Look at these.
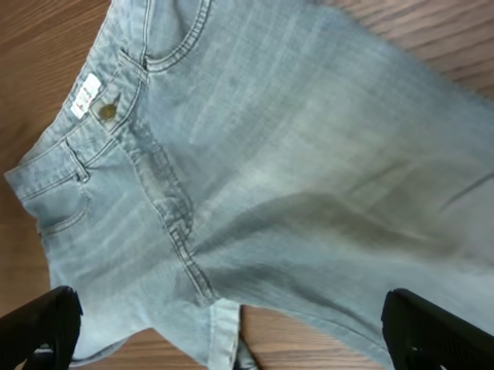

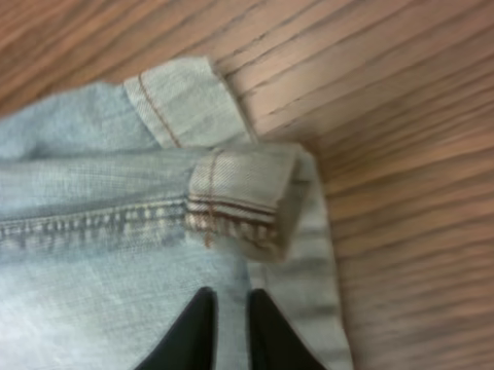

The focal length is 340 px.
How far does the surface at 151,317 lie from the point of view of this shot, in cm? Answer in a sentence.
The distance from the camera to the surface at 151,317 is 16.4 centimetres.
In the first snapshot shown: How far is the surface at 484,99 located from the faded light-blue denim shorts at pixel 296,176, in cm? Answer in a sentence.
The distance of the surface at 484,99 from the faded light-blue denim shorts at pixel 296,176 is about 14.1 centimetres.
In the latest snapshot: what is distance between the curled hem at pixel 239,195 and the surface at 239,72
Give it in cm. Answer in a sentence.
The direct distance between the curled hem at pixel 239,195 and the surface at 239,72 works out to 5.8 centimetres.
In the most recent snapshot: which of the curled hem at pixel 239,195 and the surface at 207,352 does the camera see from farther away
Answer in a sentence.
Given the curled hem at pixel 239,195 and the surface at 207,352, the farther one from the lens is the curled hem at pixel 239,195.
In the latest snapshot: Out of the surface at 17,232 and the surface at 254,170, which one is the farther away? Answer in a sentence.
Comparing the surface at 254,170 and the surface at 17,232, the more distant object is the surface at 17,232.
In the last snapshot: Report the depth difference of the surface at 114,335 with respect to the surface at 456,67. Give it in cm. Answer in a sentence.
The surface at 114,335 is farther from the camera than the surface at 456,67 by 3.9 centimetres.
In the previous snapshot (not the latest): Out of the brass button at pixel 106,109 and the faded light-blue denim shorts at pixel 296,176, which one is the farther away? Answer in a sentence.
Of the brass button at pixel 106,109 and the faded light-blue denim shorts at pixel 296,176, the one sitting further away is the brass button.
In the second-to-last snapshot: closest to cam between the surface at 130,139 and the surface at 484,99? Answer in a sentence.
Of the two, the surface at 130,139 and the surface at 484,99, the one nearest the camera is the surface at 484,99.
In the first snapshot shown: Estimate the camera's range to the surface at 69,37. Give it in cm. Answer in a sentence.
From the lens, the surface at 69,37 is about 33.6 centimetres away.
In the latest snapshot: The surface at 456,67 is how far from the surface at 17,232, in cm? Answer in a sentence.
From the surface at 17,232 to the surface at 456,67 it is 20.3 centimetres.
